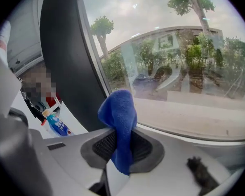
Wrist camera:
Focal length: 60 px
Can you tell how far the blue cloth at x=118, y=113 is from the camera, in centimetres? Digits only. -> 9.5
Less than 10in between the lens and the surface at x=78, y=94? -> yes
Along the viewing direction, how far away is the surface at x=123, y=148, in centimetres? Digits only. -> 8.5
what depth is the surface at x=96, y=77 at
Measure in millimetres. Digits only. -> 174
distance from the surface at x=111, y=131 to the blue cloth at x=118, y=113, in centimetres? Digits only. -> 2.9
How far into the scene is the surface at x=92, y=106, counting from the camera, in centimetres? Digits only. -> 18.4
